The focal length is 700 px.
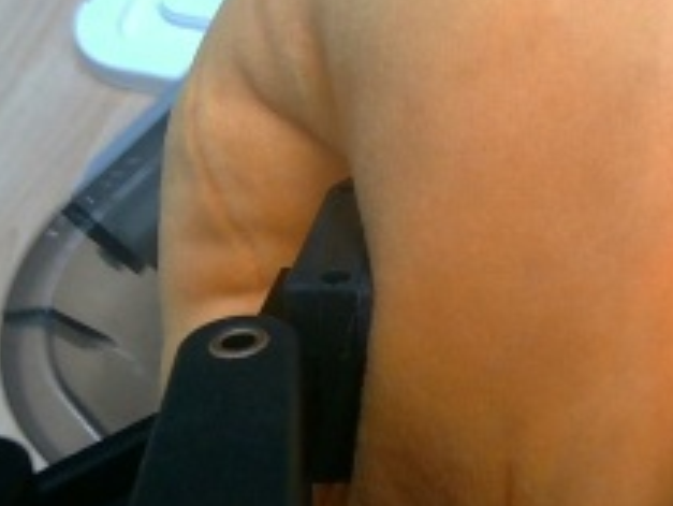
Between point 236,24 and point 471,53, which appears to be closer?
point 471,53

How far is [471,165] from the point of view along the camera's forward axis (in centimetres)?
7.3

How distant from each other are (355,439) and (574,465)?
0.080 feet

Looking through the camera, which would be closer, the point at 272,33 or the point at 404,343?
the point at 404,343

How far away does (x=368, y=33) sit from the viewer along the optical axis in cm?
8.0

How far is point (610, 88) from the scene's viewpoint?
0.227ft

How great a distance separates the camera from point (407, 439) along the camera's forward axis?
76mm

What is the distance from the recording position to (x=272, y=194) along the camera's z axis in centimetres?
10.7

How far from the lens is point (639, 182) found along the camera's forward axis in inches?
2.73

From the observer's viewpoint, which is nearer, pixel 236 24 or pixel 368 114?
pixel 368 114

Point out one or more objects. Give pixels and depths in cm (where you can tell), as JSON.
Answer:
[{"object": "container", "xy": [72, 304]}, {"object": "orange plush toy", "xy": [539, 143], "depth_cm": 7.1}]

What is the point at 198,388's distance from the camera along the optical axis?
0.069 m

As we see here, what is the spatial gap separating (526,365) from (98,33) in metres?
0.348

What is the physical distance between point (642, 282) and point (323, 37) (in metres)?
0.049

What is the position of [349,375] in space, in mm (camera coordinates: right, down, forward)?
(2, 13, 79)

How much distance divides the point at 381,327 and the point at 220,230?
1.71 inches

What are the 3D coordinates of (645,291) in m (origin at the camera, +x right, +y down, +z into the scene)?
(0.032, 0.004, 0.069)

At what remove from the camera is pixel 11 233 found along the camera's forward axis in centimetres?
32.4
